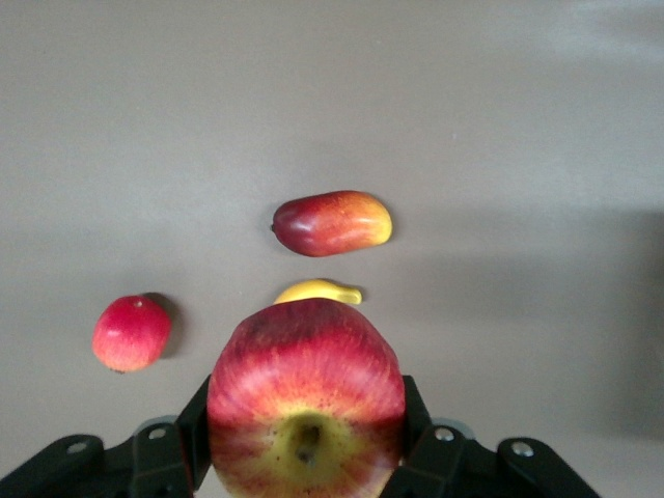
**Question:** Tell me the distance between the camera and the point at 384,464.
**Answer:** 12.5 cm

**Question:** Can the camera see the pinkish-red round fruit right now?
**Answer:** yep

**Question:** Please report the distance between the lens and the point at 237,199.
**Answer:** 45.1 cm

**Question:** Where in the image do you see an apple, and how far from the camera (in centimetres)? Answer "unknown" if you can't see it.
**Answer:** 307,399, 12.0 cm

